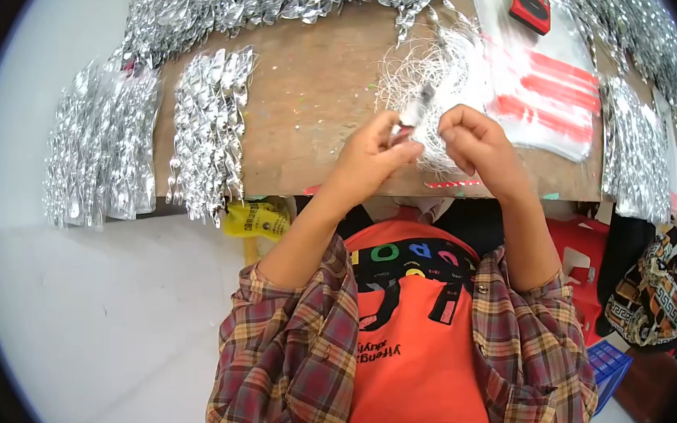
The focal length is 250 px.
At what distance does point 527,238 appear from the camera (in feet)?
0.726

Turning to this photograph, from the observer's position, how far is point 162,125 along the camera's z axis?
0.427 meters

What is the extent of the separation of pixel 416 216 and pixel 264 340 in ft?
2.998

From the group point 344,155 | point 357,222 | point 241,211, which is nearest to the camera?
point 344,155

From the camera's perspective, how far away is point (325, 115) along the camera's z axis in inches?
14.23

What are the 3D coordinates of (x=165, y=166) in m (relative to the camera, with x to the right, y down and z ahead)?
(-0.382, -0.096, 0.432)

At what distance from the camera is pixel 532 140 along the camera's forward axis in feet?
0.954

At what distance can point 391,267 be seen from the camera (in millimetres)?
326

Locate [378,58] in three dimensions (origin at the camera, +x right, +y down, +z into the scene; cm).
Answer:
(6.4, -25.2, 34.1)

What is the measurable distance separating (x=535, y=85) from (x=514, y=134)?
0.395 ft

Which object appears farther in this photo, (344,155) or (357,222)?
(357,222)

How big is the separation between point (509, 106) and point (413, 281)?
0.309 m

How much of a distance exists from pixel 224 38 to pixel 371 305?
1.876 ft

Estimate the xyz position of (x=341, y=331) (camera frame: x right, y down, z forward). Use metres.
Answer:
(0.002, 0.105, 0.195)

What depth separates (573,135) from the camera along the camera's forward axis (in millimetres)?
264

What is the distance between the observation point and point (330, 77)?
1.173ft

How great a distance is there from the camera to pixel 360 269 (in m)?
0.336

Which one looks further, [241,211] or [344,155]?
[241,211]

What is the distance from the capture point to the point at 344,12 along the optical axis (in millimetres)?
344

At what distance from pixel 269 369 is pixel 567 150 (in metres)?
0.537

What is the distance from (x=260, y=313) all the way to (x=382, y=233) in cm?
23.3

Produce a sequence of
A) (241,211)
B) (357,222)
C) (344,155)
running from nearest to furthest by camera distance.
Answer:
(344,155) < (357,222) < (241,211)
